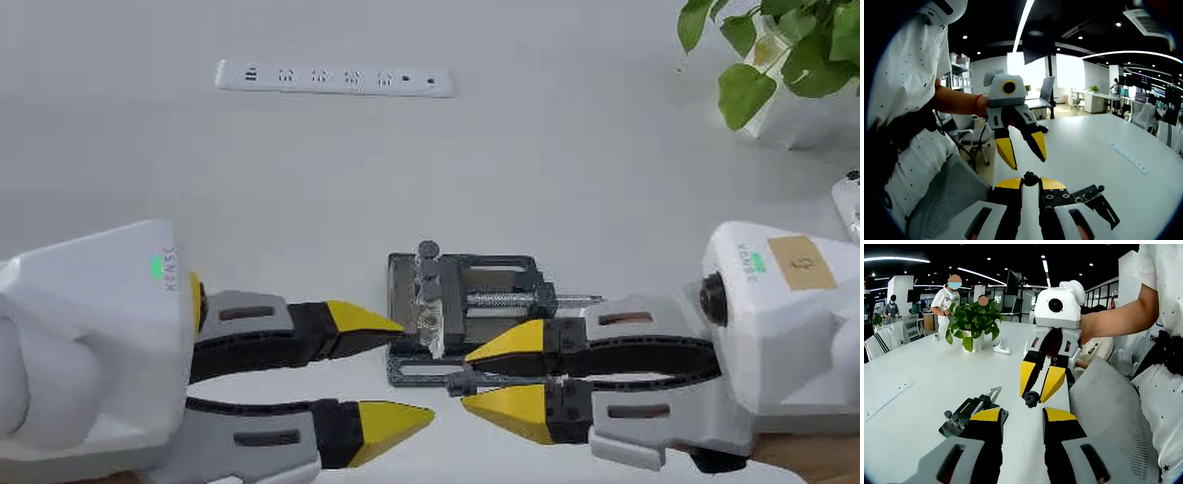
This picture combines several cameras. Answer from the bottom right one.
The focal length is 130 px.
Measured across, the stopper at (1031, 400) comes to 1.8 cm.
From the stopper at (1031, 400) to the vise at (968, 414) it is 19.0 cm.
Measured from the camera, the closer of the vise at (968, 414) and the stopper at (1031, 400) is the stopper.
